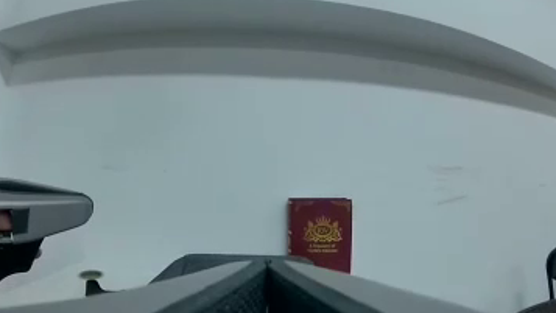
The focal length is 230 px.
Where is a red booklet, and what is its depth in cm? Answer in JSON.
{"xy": [320, 226], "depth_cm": 57.0}
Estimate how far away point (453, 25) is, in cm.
57.4
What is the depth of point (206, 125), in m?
0.651
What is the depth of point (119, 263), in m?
0.572
